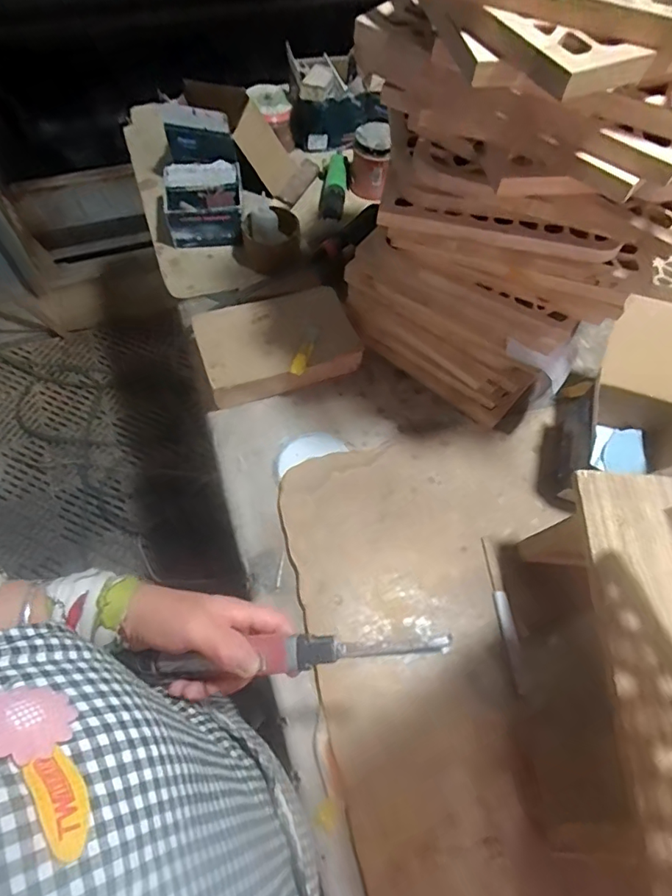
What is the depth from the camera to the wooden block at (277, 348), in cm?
75.1
